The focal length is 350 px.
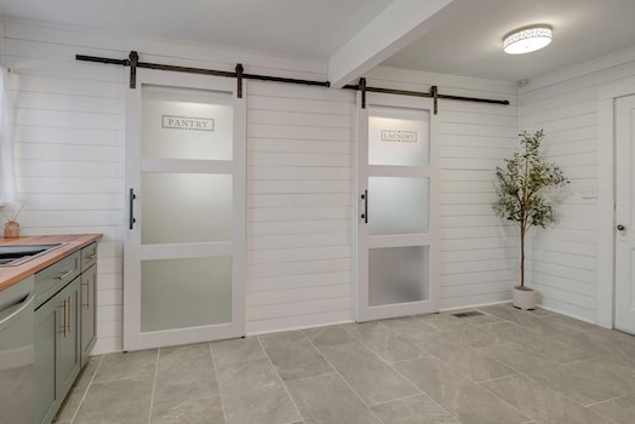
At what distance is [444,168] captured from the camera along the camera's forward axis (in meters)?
4.19

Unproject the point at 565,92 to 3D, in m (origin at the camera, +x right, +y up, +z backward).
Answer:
(2.74, 1.33, -4.12)

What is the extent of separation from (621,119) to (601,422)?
9.57 feet

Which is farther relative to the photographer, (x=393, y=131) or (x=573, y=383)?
(x=393, y=131)

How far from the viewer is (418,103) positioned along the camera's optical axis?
3971 mm

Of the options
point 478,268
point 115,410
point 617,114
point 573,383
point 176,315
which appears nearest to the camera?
point 115,410

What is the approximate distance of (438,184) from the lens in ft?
13.3

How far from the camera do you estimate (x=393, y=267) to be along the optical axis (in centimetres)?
391

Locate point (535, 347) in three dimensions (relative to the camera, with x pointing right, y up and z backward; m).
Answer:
(1.90, -1.18, -3.23)

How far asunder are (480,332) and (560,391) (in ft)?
3.45

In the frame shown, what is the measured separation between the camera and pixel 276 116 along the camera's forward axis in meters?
3.41

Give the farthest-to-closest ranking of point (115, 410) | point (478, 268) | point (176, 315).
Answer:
point (478, 268), point (176, 315), point (115, 410)

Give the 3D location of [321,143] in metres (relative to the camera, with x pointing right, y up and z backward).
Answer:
(0.03, 0.69, -3.59)

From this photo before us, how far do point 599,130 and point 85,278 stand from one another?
4908mm

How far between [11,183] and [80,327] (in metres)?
1.27

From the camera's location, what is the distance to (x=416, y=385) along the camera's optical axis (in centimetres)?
252

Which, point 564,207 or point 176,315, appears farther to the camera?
point 564,207

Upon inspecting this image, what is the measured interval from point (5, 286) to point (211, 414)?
136cm

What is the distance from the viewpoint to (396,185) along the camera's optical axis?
391 cm

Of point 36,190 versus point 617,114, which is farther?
point 617,114

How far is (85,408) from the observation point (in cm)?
209

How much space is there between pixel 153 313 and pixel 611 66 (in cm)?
496

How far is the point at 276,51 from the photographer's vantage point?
3.37m
